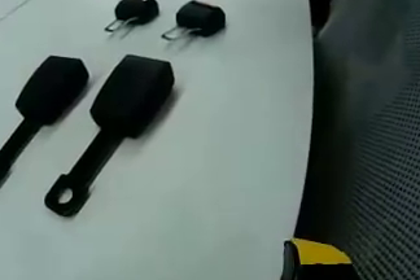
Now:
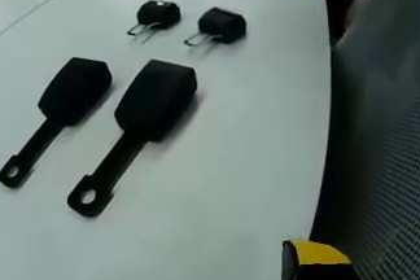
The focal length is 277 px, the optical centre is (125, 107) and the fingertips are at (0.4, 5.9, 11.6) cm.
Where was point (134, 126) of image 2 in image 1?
[110, 122]
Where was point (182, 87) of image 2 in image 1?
[158, 82]
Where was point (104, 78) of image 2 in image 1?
[80, 75]
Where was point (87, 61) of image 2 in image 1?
[63, 59]
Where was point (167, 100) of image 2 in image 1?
[143, 95]
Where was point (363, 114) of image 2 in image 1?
[347, 105]
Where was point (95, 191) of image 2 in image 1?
[72, 190]
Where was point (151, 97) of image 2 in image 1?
[127, 93]
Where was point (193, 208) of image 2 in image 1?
[173, 204]
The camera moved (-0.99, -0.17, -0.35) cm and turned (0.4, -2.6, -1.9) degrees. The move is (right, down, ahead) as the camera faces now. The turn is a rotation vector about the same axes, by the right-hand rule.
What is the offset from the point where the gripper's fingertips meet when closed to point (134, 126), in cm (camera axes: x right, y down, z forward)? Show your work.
Same point in image 1: (110, 122)
Lens distortion: small
Without the rotation = (110, 122) rotated by (-0.4, 2.6, 1.9) degrees = (122, 124)
Shift in x = 122 - 134 = -12 px
Pixels from centre = 122 - 125 = -3 px
Depth = (focal length * move right - pixels from centre * move ahead) / shift = (277 * (-0.99) - (-3) * (-0.35)) / (-12) = (-274.23 - 1.05) / (-12) = -275.28 / (-12) = 22.9 cm
Right of the camera = (x - centre x) * depth / focal length = (134 - 125) * 22.9 / 277 = 0.7 cm
Down from the camera = (y - centre y) * depth / focal length = (126 - 107) * 22.9 / 277 = 1.6 cm
From the fingertips = (right, down, depth) - fingertips = (0.7, 1.6, 22.9) - (0.4, 5.9, 11.6) = (0.3, -4.3, 11.3) cm
Between the fingers? no
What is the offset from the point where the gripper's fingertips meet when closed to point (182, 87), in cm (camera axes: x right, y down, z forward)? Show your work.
Same point in image 1: (158, 82)
Lens distortion: too large to triangulate
Depth ~ 23.8 cm
Right of the camera = (x - centre x) * depth / focal length = (182 - 125) * 23.8 / 277 = 4.9 cm
Down from the camera = (y - centre y) * depth / focal length = (87 - 107) * 23.8 / 277 = -1.7 cm
From the fingertips = (right, down, depth) - fingertips = (4.9, -1.7, 23.8) - (0.4, 5.9, 11.6) = (4.5, -7.6, 12.2) cm
Between the fingers? no
